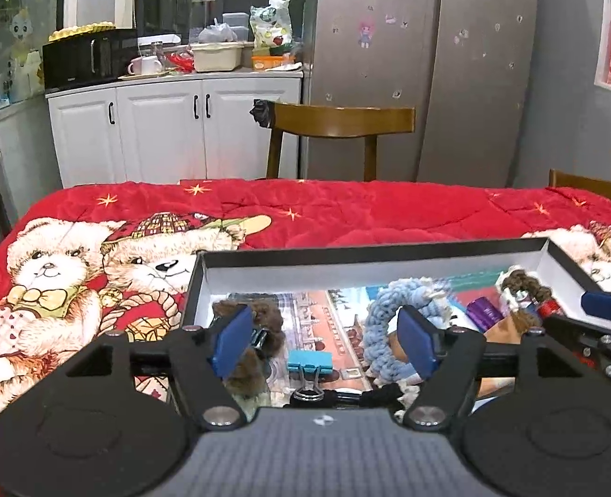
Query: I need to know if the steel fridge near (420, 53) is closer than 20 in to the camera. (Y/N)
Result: N
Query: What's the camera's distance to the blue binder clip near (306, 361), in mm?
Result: 197 mm
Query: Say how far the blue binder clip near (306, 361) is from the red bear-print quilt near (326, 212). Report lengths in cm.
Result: 21.9 cm
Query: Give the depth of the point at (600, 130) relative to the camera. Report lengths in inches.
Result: 33.8 in
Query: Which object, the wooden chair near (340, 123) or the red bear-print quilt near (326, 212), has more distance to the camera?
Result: the wooden chair
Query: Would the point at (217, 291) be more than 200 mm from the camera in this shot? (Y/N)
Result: Y
